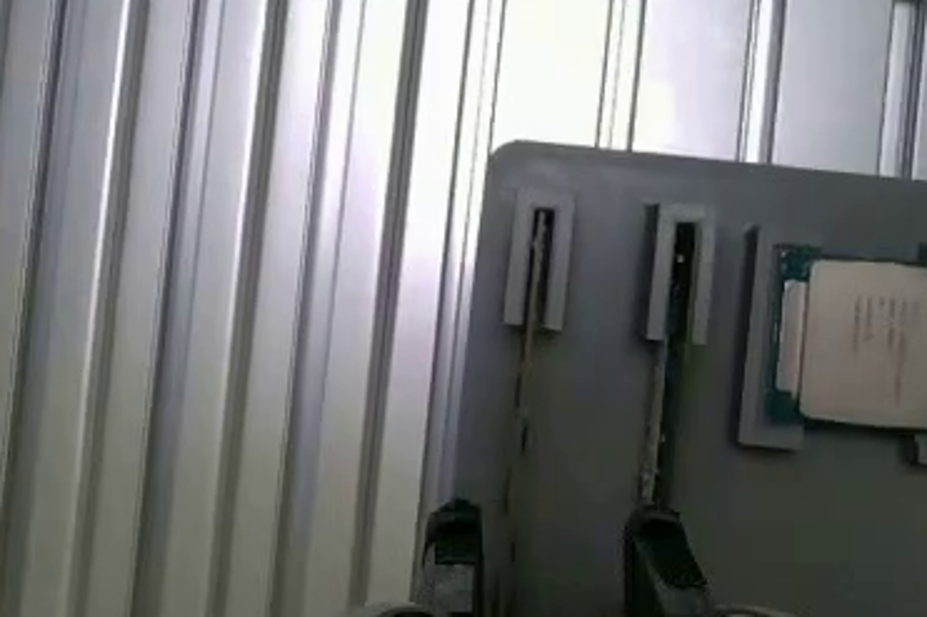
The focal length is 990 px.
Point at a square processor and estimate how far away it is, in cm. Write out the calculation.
Location: (870, 330)
Opposite edges: (866, 424), (878, 260)
Size in pixels = √((878 - 866)² + (424 - 260)²) = 164 px
True size ≈ 4.2 cm
Distance from the camera = focal length × true size / size in pixels = 990 × 4.2 / 164 = 25.4 cm
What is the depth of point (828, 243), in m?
0.263
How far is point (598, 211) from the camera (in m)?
0.269
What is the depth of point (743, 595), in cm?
26.4
